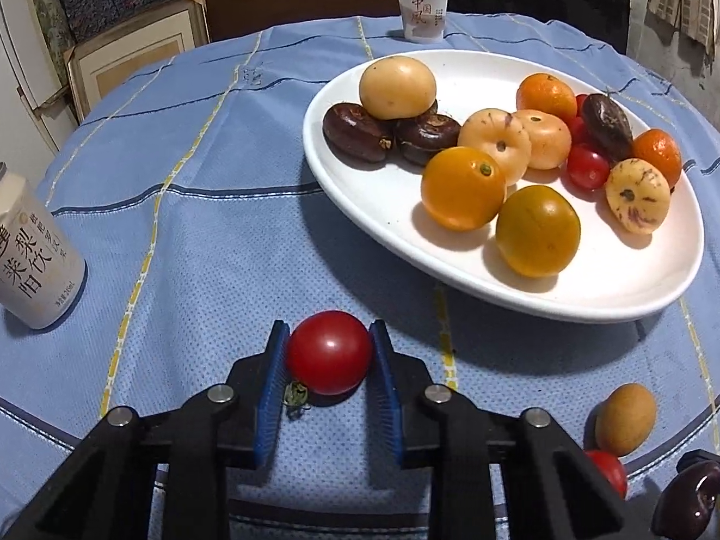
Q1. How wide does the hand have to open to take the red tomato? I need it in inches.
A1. 1.2 inches

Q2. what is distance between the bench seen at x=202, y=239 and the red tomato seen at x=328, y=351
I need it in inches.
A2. 4.1 inches

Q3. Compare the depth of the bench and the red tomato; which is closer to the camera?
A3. The red tomato

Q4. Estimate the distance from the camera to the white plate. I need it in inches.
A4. 4.4 inches

